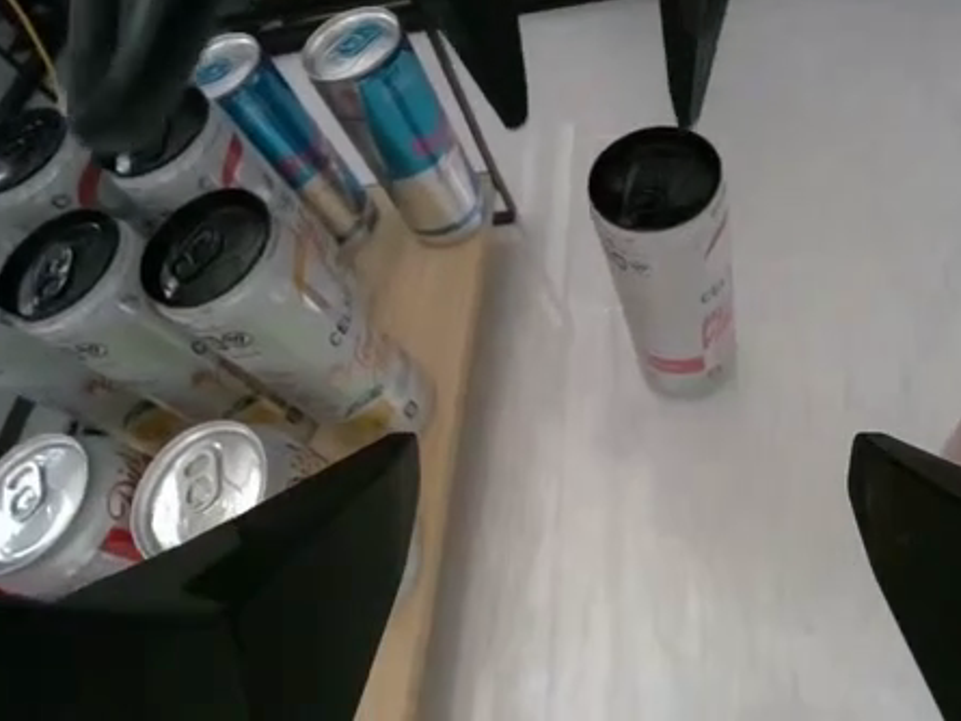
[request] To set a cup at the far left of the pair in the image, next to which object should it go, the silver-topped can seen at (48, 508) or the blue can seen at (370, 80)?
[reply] the silver-topped can
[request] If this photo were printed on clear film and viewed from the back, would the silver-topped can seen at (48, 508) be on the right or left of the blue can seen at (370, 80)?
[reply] right
